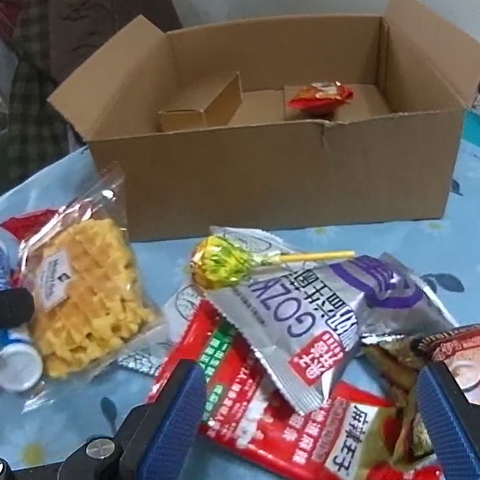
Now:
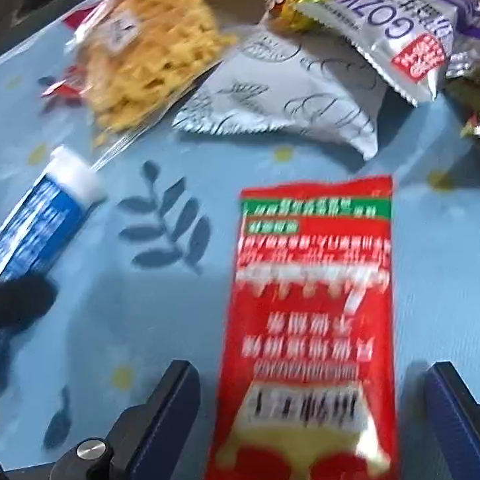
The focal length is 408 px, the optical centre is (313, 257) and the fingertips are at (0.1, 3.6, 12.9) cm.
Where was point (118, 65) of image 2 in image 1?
[49, 319]
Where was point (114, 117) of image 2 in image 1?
[47, 365]
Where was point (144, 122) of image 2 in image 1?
[70, 379]
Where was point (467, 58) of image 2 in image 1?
[383, 328]
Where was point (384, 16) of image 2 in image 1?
[289, 311]
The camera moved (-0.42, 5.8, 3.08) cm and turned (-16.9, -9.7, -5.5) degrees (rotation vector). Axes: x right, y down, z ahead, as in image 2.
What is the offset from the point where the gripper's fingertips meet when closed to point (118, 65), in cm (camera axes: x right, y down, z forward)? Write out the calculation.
In image 1: (49, 319)
Lens distortion: too large to triangulate
Depth by eye ≈ 16.5 cm
Right of the camera ≈ -9.4 cm
Down from the camera ≈ -9.3 cm
From the fingertips = (right, down, depth) - fingertips = (-9.4, -9.3, 16.5) - (0.1, 3.6, 12.9) = (-9.5, -12.9, 3.6) cm
Between the fingers? no
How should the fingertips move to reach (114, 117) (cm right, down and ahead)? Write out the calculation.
In image 1: (47, 365)
Lens distortion: too large to triangulate
Depth by eye ≈ 17.7 cm
Right of the camera ≈ -9.9 cm
Down from the camera ≈ -7.0 cm
From the fingertips = (right, down, depth) - fingertips = (-9.9, -7.0, 17.7) - (0.1, 3.6, 12.9) = (-10.0, -10.6, 4.8) cm
Between the fingers? no
